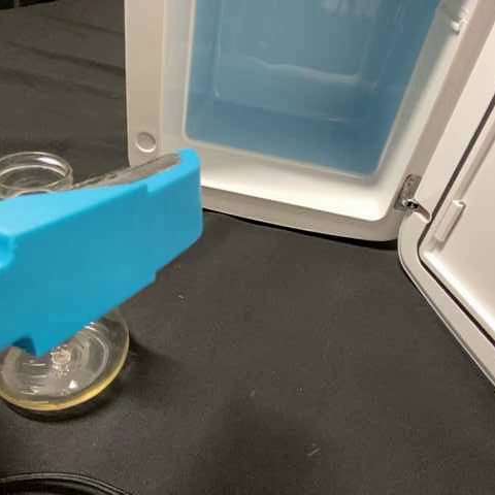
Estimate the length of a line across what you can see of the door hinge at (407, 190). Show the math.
True size ≈ 2.8 cm
Edge pixels: (406, 210), (408, 176)
Apparent size = √((408 − 406)² + (210 − 176)²) = 34 px
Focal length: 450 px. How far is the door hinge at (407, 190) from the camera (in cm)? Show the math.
Depth = focal length × true size / apparent size = 450 × 2.8 / 34 = 37.1 cm
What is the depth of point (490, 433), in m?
0.285
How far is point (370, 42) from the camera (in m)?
0.503
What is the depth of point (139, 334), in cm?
31.4
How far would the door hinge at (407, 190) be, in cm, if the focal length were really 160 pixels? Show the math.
Depth = focal length × true size / apparent size = 160 × 2.8 / 34 = 13.2 cm
